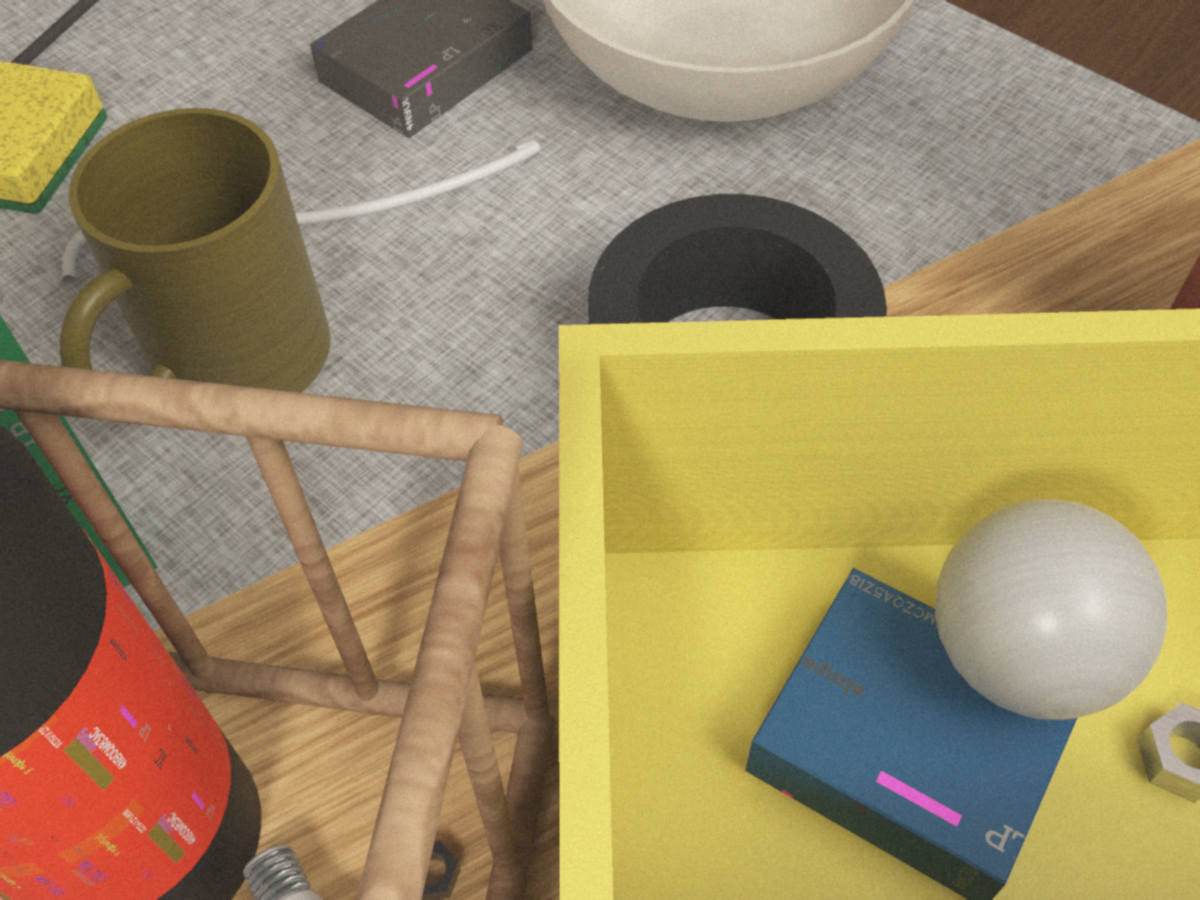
Estimate the camera's range to the ball at x=1051, y=609.
A: 34.8cm B: 66.8cm
A
which is deeper the spot at x=925, y=596 or the box at x=906, y=743
A: the box at x=906, y=743 B: the spot at x=925, y=596
B
Work out how far the mug at x=211, y=283 is from the camera's viewpoint.
A: 21.0cm B: 44.4cm
B
Tell me: the spot at x=135, y=125 or the spot at x=800, y=873, which is nearer the camera?
A: the spot at x=135, y=125 B: the spot at x=800, y=873
B
For this photo, is the spot at x=353, y=596 or the spot at x=583, y=629 closer to the camera?
A: the spot at x=583, y=629 B: the spot at x=353, y=596
A
what is distance of the spot at x=952, y=617 to the camera
A: 320.9cm B: 76.1cm C: 156.2cm D: 37.0cm
D
Depth estimate for the spot at x=138, y=461, please.
A: 49.5cm B: 12.4cm C: 19.7cm D: 31.2cm
A
